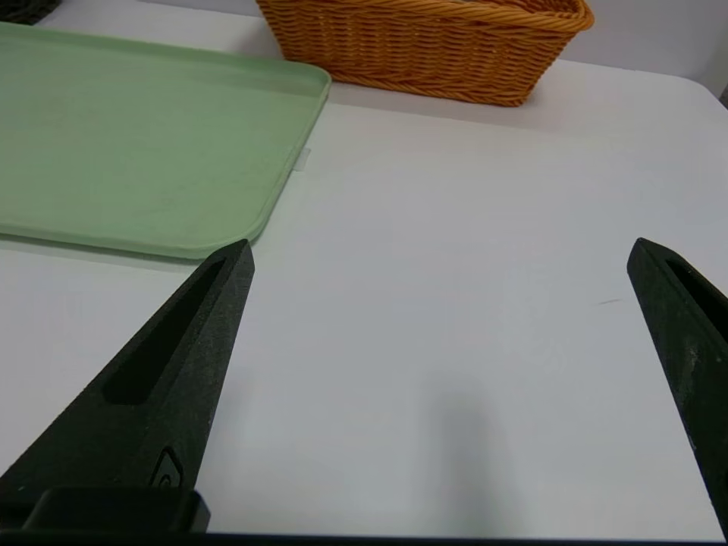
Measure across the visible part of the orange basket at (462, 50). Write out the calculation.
Real size ≈ 23.7 cm
Opposite edges: (283, 53), (560, 53)
Size in the image = 560 - 283 = 277 px
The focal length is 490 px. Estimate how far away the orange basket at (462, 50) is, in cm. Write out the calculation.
Distance from the camera = focal length * real size / size in the image = 490 * 23.7 / 277 = 41.9 cm
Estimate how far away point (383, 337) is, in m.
0.232
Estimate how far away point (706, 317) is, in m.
0.090
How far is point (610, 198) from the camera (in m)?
0.345
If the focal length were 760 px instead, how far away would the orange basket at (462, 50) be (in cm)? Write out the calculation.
Distance from the camera = focal length * real size / size in the image = 760 * 23.7 / 277 = 65.0 cm
